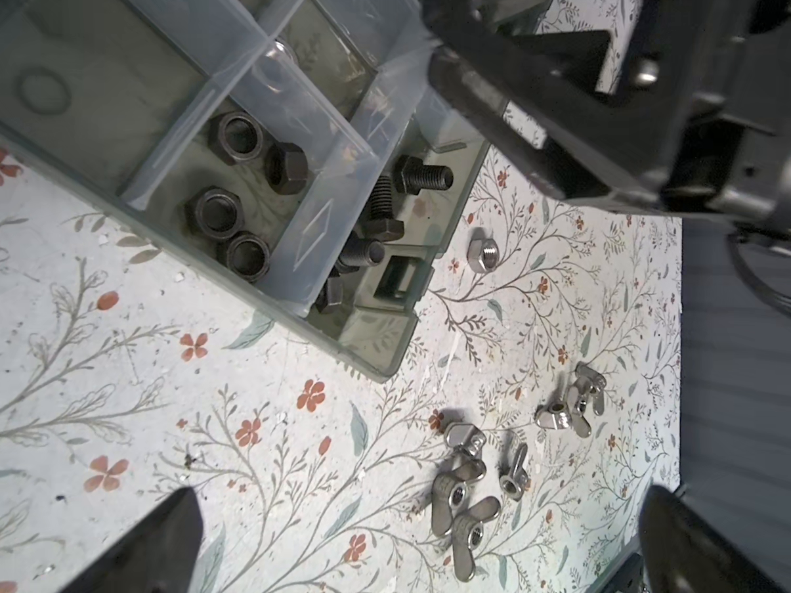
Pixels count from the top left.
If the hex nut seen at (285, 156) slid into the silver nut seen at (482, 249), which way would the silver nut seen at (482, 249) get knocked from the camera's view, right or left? Right.
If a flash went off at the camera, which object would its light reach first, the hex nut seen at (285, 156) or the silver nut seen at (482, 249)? The hex nut.
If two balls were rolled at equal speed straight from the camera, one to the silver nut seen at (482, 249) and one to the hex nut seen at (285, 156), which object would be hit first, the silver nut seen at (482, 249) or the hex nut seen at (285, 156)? The hex nut.
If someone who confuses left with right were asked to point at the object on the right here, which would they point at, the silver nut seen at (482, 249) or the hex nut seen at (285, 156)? The hex nut.
